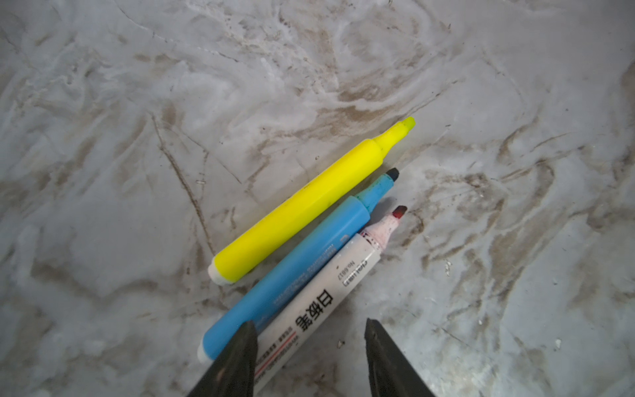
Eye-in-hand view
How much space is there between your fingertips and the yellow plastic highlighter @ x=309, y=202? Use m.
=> Distance from the claw tips to the yellow plastic highlighter @ x=309, y=202 is estimated at 0.053 meters.
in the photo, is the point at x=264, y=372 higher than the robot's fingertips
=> No.
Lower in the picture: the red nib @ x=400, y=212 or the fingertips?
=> The fingertips are lower in the picture.
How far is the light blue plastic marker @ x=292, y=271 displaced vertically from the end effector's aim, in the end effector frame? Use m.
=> In the end effector frame, the vertical misalignment between the approach axis and the light blue plastic marker @ x=292, y=271 is 0.017 meters up.
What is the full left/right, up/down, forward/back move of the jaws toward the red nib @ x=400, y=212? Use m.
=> Relative to the gripper's fingertips, the red nib @ x=400, y=212 is positioned 0.044 meters to the right, 0.034 meters up and 0.039 meters forward.
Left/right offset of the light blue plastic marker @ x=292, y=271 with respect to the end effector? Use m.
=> The lateral offset of the light blue plastic marker @ x=292, y=271 from the gripper fingertips is 0.010 meters to the left.
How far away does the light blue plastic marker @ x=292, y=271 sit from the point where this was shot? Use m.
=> From the viewpoint of this photo, the light blue plastic marker @ x=292, y=271 is 0.102 meters away.
